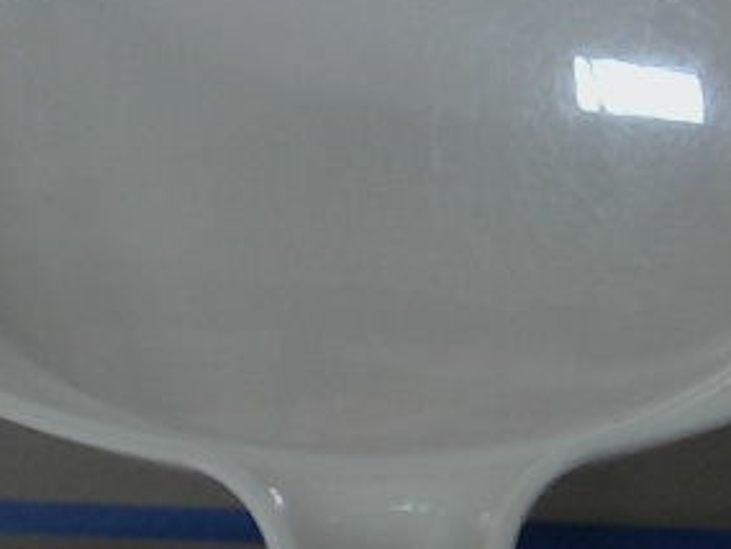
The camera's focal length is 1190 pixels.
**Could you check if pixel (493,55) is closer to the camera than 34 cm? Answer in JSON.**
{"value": true}

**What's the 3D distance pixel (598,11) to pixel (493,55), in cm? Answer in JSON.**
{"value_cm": 2.3}

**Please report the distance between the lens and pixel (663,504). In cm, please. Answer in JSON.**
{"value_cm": 35.2}

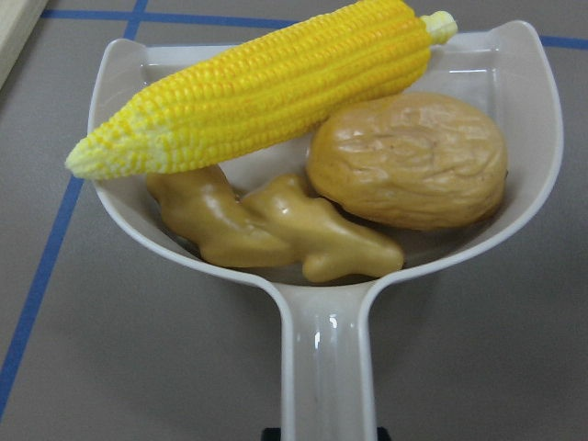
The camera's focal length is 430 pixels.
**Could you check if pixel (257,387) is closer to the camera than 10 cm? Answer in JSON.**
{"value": false}

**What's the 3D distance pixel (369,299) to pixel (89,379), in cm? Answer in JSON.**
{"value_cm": 17.5}

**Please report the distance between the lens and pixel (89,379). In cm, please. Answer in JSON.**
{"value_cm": 23.8}

